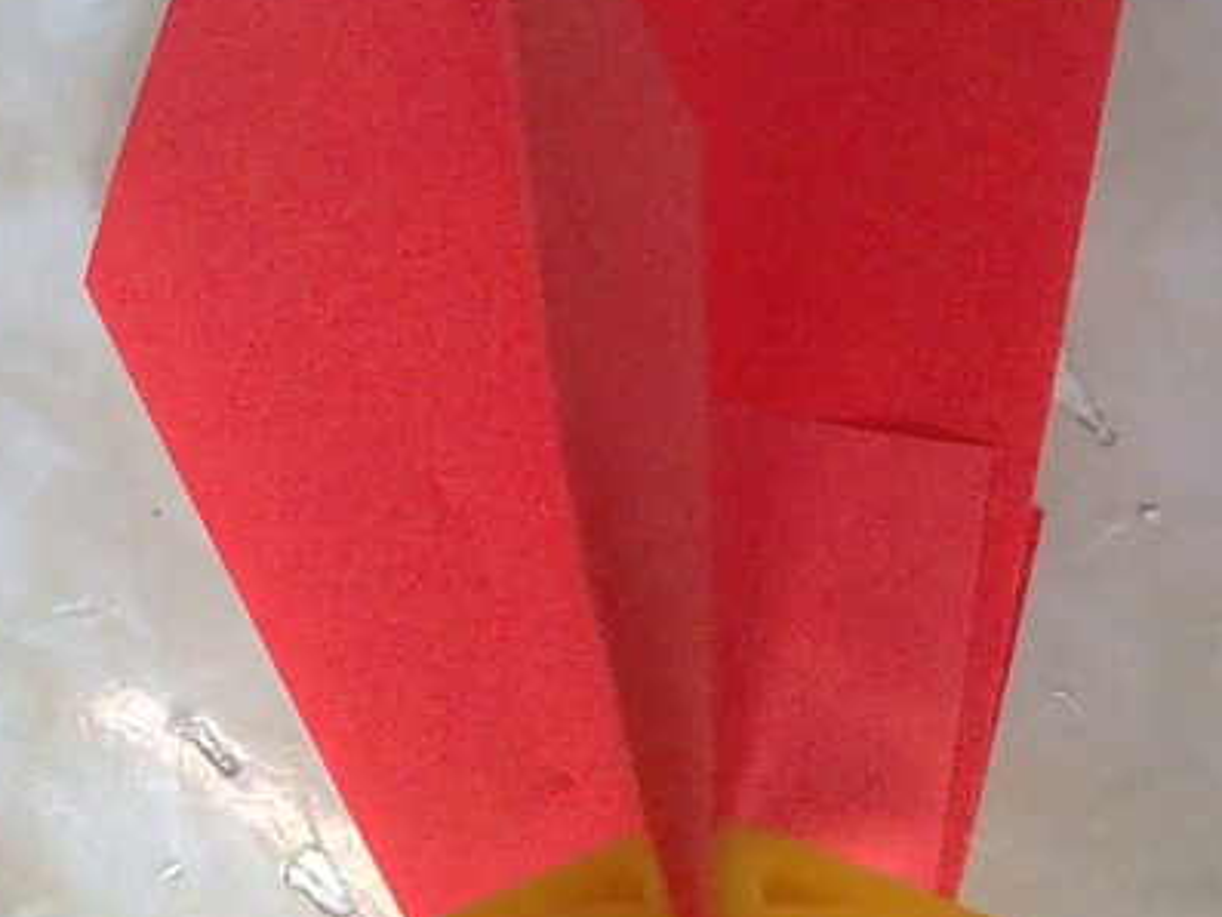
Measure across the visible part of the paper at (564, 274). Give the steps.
True size ≈ 9.5 cm
Edge pixels: (112, 199), (1054, 356)
Size in the image = √((1054 − 112)² + (356 − 199)²) = 955 px
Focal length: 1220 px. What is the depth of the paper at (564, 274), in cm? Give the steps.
Depth = focal length × true size / size in the image = 1220 × 9.5 / 955 = 12.1 cm
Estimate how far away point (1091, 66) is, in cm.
10.9
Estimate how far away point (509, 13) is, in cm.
11.8
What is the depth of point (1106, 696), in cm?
10.2
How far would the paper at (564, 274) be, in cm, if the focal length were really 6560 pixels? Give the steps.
Depth = focal length × true size / size in the image = 6560 × 9.5 / 955 = 65.3 cm
